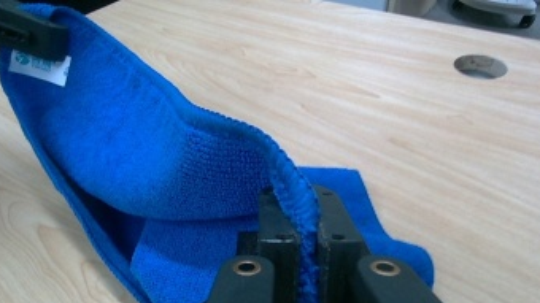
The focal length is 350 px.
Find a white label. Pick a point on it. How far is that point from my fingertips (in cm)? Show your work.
Where the fingertips would meet: at (291, 210), depth ≈ 11.2 cm
White label: at (38, 67), depth ≈ 22.1 cm
Ahead = object depth - fingertip depth = 22.1 - 11.2 = 10.9 cm
Right of the fingertips ≈ -15.4 cm
Down from the fingertips ≈ -8.6 cm
Straight-line distance = sqrt(ahead^2 + right^2 + down^2) = sqrt(10.9^2 + (-15.4)^2 + (-8.6)^2) = 20.7 cm
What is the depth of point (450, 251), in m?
0.217
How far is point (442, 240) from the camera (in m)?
0.223
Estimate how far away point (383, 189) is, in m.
0.256
